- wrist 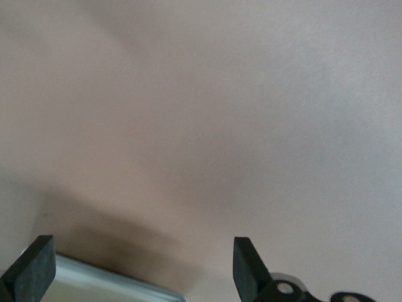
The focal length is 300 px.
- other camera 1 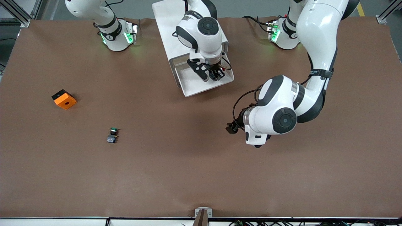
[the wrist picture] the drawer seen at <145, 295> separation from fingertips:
15.3 in.
